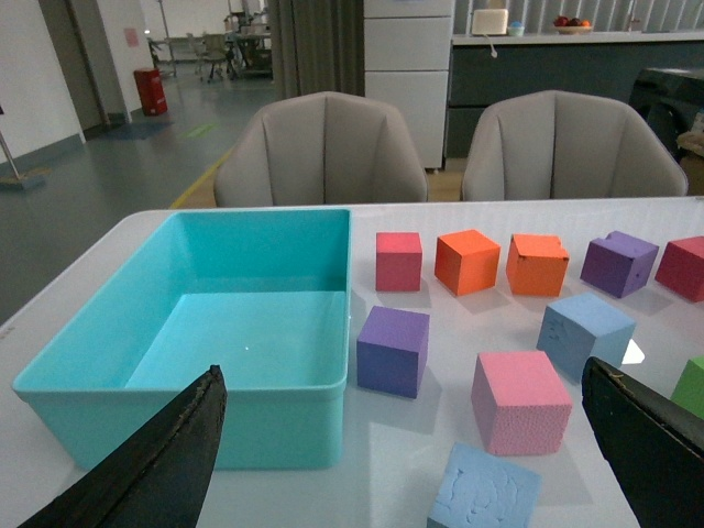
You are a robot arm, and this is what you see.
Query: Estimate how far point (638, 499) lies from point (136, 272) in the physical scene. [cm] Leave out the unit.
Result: 48
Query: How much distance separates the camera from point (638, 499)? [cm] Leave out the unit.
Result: 8
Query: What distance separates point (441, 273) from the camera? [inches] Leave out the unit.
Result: 23
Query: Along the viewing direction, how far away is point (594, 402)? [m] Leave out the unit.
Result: 0.10
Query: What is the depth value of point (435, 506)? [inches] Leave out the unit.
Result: 10
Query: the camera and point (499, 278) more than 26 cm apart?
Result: yes
